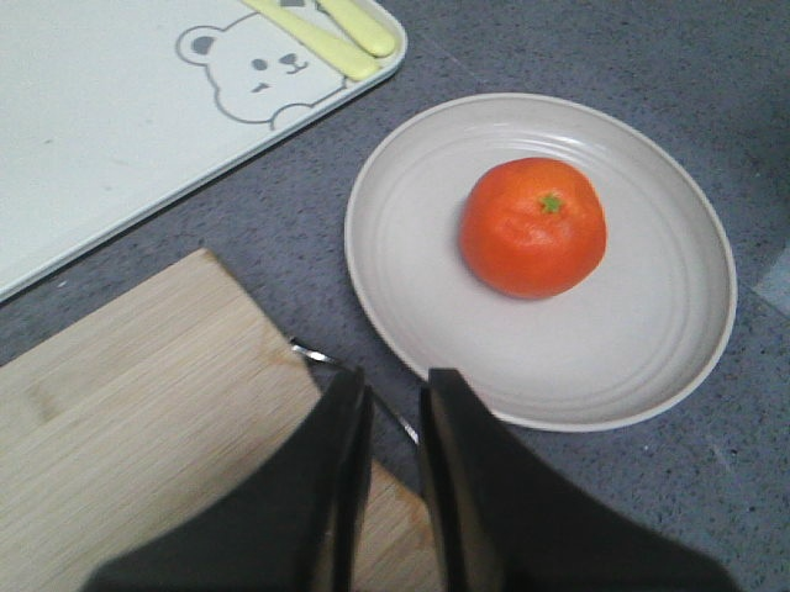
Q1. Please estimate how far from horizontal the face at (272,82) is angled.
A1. About 1 deg

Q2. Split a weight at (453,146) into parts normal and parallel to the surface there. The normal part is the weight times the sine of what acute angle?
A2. About 51 deg

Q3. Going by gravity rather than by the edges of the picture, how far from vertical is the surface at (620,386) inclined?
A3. About 65 deg

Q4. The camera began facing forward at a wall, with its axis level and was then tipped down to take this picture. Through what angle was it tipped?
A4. About 64 deg

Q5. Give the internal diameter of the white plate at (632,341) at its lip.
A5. About 19 cm

